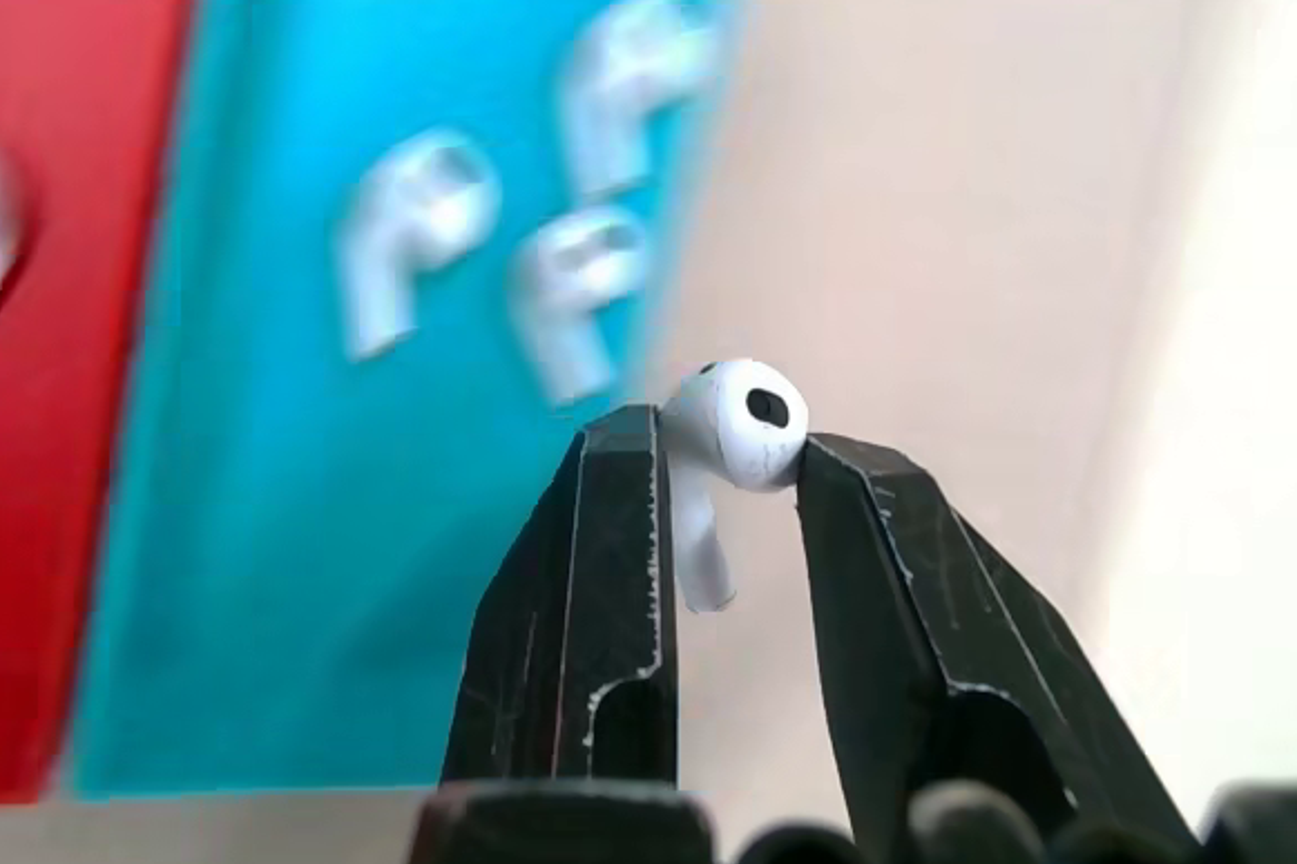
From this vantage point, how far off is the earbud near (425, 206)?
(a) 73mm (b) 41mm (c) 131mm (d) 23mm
c
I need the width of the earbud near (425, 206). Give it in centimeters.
1.5cm.
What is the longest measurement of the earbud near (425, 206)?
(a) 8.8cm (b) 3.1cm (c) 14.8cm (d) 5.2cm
b
